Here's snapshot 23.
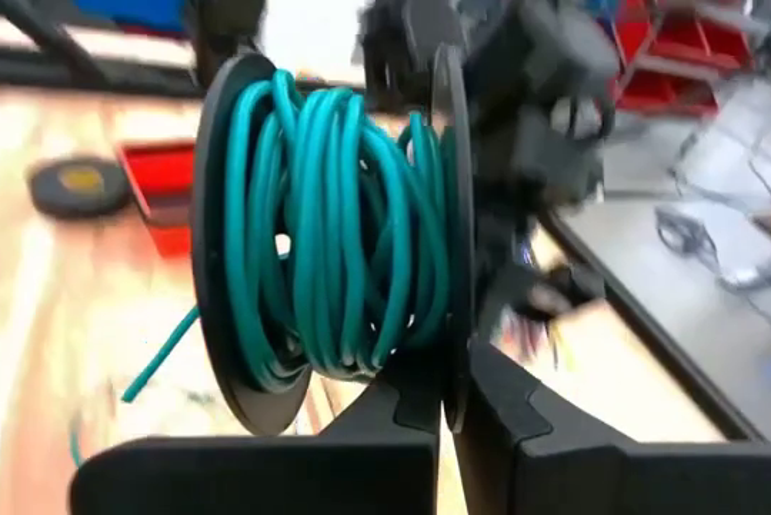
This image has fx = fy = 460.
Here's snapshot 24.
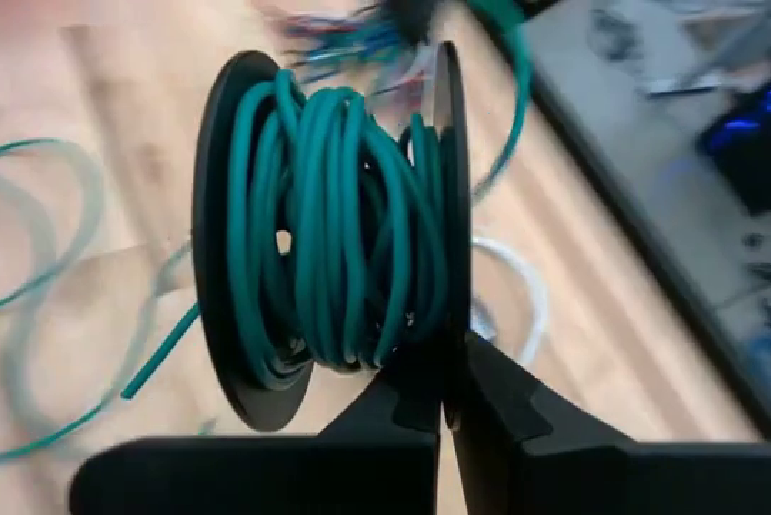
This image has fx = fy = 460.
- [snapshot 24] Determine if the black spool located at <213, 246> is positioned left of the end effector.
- Yes.
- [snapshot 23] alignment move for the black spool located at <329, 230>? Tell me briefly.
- Roughly 2.4 centimetres left and 3.0 centimetres up.
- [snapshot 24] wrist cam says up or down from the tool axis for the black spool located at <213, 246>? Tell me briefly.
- Up, as the camera sees it.
